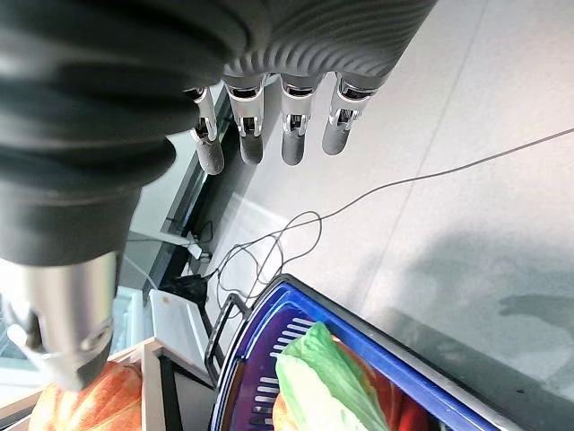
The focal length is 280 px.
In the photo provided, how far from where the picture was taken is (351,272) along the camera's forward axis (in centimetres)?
89.6

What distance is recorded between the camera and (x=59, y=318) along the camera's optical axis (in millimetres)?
65

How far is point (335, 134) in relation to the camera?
0.554ft

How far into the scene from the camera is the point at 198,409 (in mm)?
562

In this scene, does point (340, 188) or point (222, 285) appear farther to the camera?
point (222, 285)

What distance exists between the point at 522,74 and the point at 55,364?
993mm

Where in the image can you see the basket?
(240, 363)

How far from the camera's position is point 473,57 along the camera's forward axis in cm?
80.6

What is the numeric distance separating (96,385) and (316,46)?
645mm

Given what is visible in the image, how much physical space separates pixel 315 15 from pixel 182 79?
0.036m

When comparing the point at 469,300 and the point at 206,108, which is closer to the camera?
the point at 206,108

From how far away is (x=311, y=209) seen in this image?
1163 millimetres

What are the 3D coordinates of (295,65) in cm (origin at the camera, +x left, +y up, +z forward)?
(-0.7, 5.0, 8.8)

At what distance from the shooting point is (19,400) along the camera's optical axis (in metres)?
0.619

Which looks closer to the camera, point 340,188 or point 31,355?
point 31,355

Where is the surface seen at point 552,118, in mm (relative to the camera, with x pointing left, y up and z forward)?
(-603, 240, 616)

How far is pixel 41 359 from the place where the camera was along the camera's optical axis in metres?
0.070

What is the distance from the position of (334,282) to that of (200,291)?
1.025m
